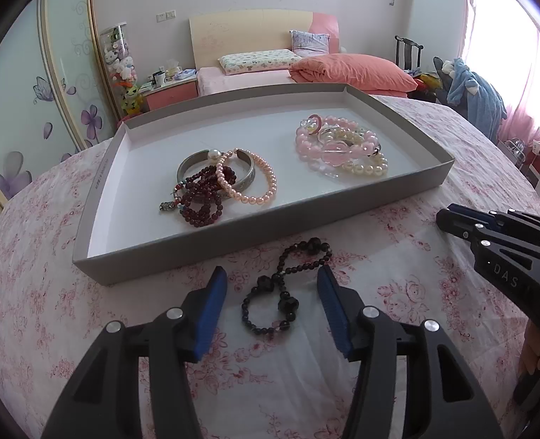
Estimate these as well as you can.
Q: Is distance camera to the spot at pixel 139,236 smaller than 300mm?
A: yes
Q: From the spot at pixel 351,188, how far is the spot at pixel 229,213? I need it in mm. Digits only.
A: 85
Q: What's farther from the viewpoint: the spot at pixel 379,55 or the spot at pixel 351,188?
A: spot at pixel 379,55
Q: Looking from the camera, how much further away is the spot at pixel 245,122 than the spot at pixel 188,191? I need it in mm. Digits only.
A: 83
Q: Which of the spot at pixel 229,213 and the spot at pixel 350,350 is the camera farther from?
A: spot at pixel 229,213
